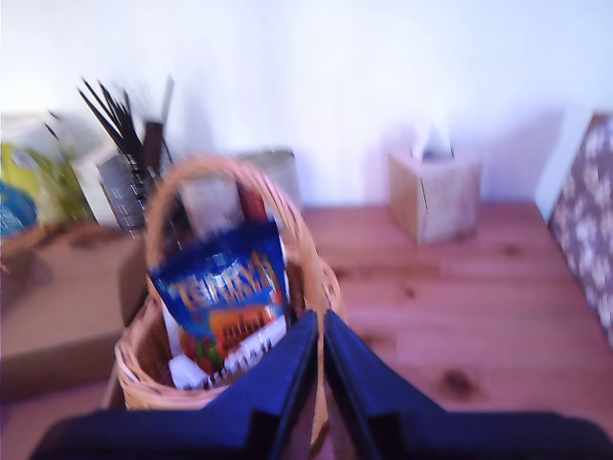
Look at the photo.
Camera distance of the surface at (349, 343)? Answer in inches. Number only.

4.2

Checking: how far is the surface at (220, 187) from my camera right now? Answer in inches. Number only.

27.5

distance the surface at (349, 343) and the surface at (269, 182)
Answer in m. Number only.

0.233

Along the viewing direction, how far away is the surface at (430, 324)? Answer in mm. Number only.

510

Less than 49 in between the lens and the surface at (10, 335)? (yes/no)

Yes.

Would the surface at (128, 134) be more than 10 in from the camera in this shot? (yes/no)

Yes.

